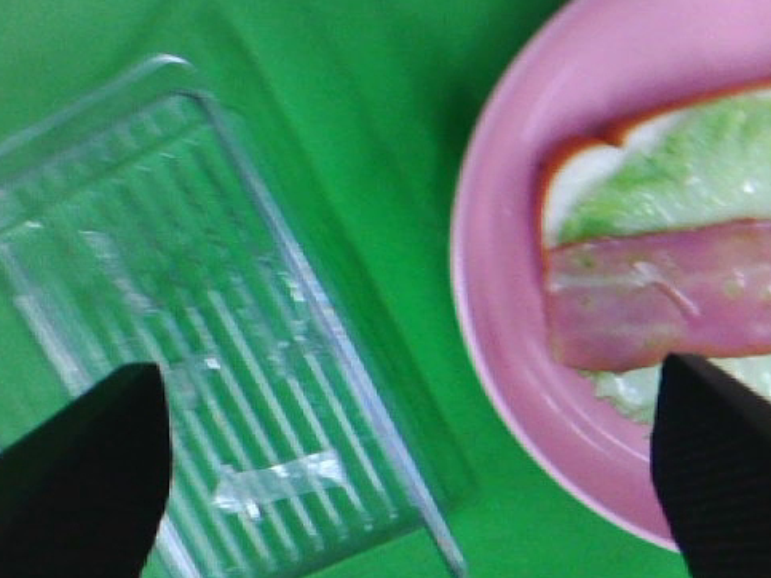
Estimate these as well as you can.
Prompt: What horizontal-and-vertical displacement aligns the gripper with the plate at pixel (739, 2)? Report lengths in cm. Number only. Positive means left and down.
Response: -11.0, -4.3

Prompt: tcp to the plate along the approach axis, how far
Report lengths in cm. Number only.
Response: 16.3

